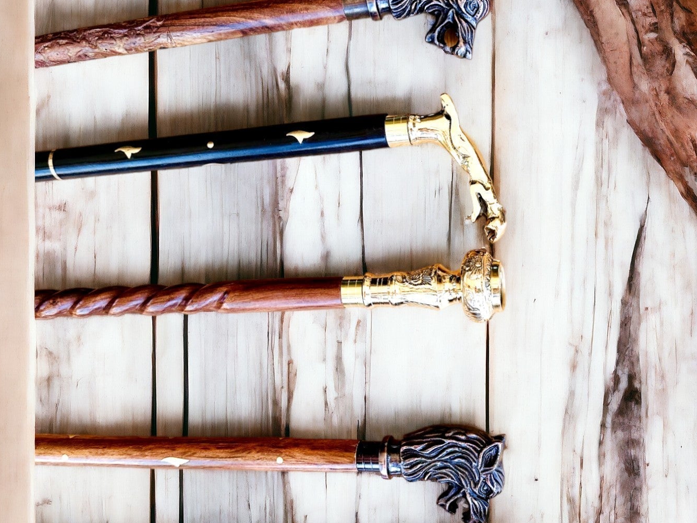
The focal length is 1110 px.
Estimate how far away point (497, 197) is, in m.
0.89
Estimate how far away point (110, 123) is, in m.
0.99
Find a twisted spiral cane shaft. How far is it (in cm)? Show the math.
Pixel: (188, 297)
Opposite edges: (34, 303), (338, 293)
Size in the image = √((338 − 34)² + (303 − 293)²) = 304 px
Physical size ≈ 24.7 cm
Depth = focal length × physical size ÷ size in the image = 1110 × 24.7 ÷ 304 = 90.2 cm
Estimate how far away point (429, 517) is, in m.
0.90
